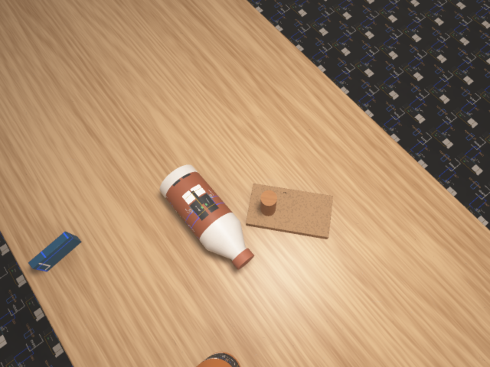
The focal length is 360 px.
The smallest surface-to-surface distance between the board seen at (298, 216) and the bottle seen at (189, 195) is 1.0 cm.
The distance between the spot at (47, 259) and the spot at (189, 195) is 22.1 cm.
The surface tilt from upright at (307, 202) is 90 degrees.
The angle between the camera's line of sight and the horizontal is 70 degrees.
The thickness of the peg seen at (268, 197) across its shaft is 2.2 cm.
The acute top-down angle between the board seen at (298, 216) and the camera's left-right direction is 10 degrees.
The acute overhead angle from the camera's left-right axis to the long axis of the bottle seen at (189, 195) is 50 degrees.
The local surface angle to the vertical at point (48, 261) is 1 degree.
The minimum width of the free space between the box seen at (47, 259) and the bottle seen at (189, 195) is 14.0 cm.
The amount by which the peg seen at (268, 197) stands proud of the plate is 5.3 cm.
